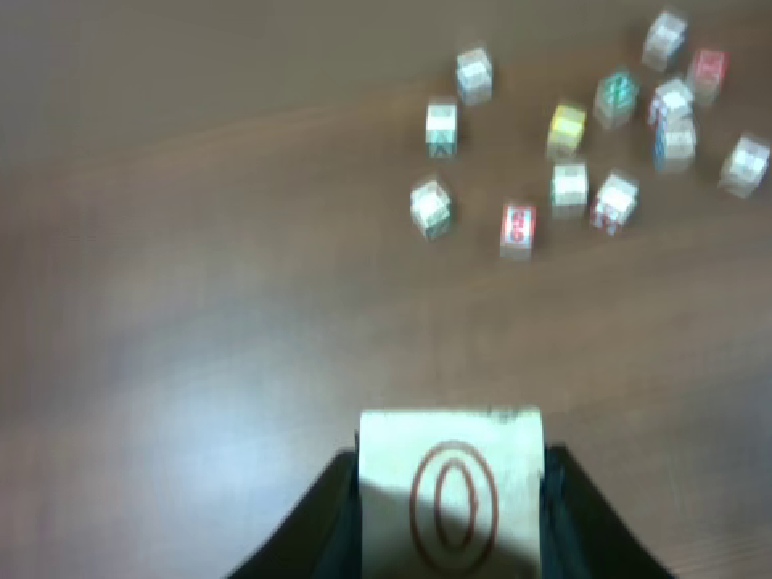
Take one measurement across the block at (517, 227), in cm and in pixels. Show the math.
True span ≈ 5.2 cm
Endpoints: (515, 258), (520, 205)
Span in pixels = √((520 - 515)² + (258 - 205)²) = 53 px
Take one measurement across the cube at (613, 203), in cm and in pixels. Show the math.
True span ≈ 3.6 cm
Endpoints: (596, 195), (631, 212)
Span in pixels = √((631 - 596)² + (212 - 195)²) = 39 px
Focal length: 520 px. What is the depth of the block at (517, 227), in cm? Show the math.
Distance from the camera = focal length · true span / span in pixels = 520 · 5.2 / 53 = 51.0 cm
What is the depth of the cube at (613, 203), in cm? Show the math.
Distance from the camera = focal length · true span / span in pixels = 520 · 3.6 / 39 = 48.0 cm
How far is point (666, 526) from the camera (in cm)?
42.7
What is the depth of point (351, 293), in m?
0.506
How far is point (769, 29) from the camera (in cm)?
58.4
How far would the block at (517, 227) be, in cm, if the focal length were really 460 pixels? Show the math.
Distance from the camera = focal length · true span / span in pixels = 460 · 5.2 / 53 = 45.1 cm
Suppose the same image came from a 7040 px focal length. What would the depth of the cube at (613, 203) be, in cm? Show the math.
Distance from the camera = focal length · true span / span in pixels = 7040 · 3.6 / 39 = 649.8 cm
